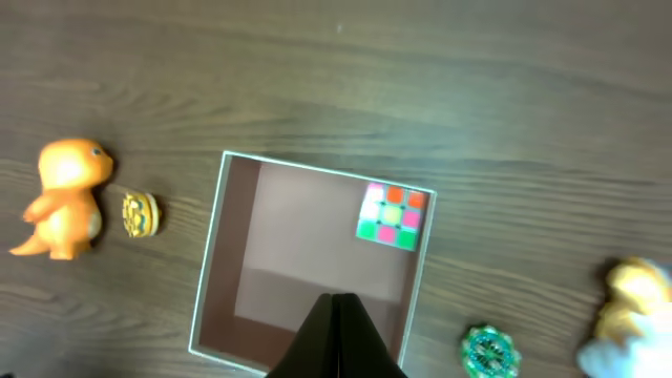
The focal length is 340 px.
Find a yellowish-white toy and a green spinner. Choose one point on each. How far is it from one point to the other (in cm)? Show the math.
Yellowish-white toy: pixel (630, 309), depth: about 30.2 cm
Green spinner: pixel (488, 350), depth: about 33.1 cm
Offset across the image: about 12.4 cm
Depth offset = 33.1 - 30.2 = 2.9 cm
Total distance = sqrt(offset across the image^2 + depth offset^2) = sqrt(12.4^2 + 2.9^2) = 12.7 cm
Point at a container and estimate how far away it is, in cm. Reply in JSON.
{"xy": [210, 274], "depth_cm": 32.3}
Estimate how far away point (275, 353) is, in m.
0.34
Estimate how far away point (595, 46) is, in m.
0.34
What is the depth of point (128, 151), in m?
0.43
